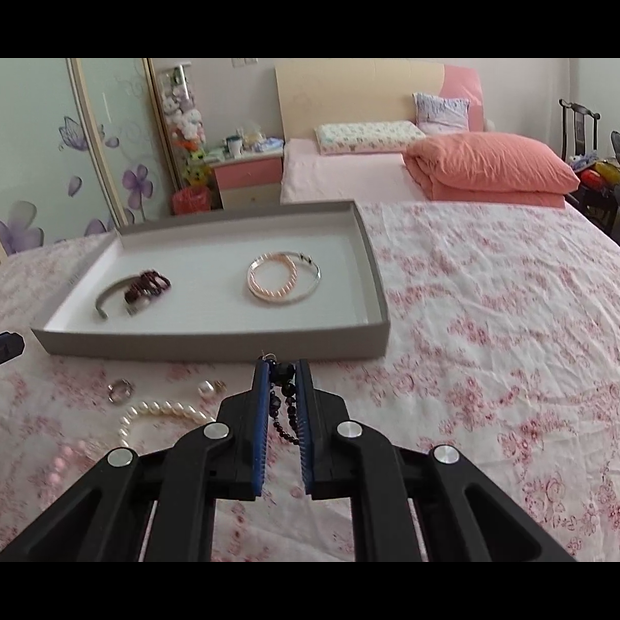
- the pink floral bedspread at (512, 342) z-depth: 8.5 inches.
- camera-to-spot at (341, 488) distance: 2.6 inches.
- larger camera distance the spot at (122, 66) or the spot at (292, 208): The spot at (122, 66).
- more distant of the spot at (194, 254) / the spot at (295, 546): The spot at (194, 254).
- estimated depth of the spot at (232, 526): 5.5 inches.
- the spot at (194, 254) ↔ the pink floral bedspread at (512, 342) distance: 13.6 inches.
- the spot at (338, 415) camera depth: 3.5 inches.
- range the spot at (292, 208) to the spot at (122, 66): 77.1 inches.
